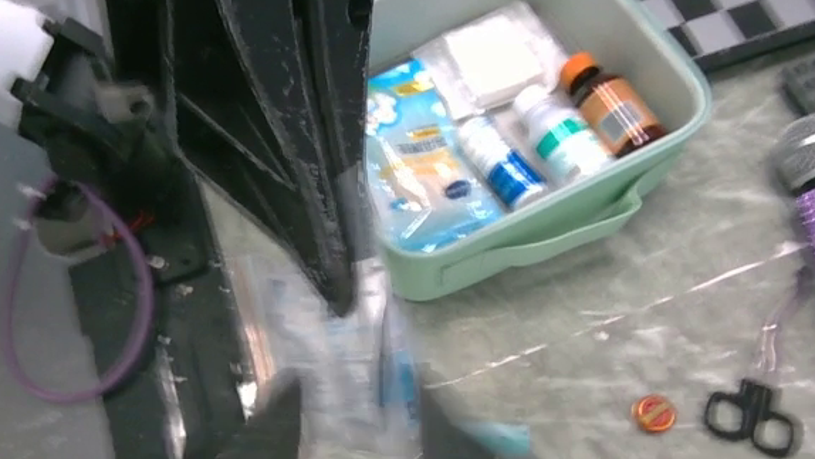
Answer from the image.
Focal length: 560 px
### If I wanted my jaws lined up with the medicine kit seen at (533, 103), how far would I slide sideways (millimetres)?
124 millimetres to the right

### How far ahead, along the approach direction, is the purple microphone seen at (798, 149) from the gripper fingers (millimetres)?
Approx. 275 millimetres

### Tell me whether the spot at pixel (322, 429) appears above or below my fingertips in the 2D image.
Below

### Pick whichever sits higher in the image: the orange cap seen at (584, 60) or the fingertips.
The orange cap seen at (584, 60)

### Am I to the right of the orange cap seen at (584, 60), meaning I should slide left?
No

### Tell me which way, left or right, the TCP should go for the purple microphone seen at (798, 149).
Right

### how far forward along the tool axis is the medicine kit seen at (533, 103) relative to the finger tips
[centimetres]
Approx. 32.4 centimetres

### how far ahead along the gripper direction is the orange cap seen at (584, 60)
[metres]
Approx. 0.356 metres

